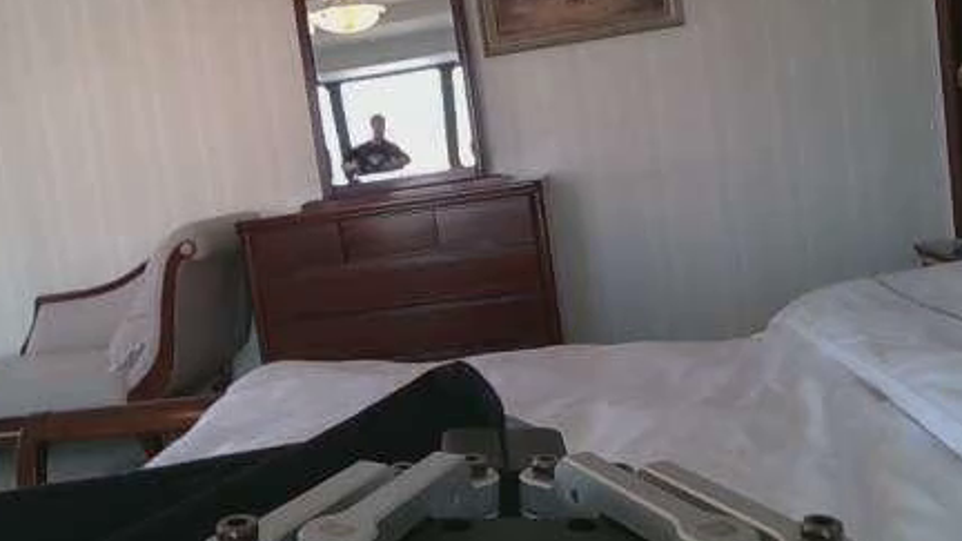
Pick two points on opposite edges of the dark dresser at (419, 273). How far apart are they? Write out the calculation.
True size ≈ 113.1 cm
Edges: (252, 296), (548, 257)
Size in the image = √((548 − 252)² + (296 − 257)²) = 299 px
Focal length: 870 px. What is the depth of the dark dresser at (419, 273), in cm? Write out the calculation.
Depth = focal length × true size / size in the image = 870 × 113.1 / 299 = 329.1 cm
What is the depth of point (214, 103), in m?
3.744
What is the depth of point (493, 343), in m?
3.213
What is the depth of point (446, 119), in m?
3.592
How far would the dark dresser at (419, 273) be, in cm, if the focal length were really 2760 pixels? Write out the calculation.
Depth = focal length × true size / size in the image = 2760 × 113.1 / 299 = 1044.0 cm
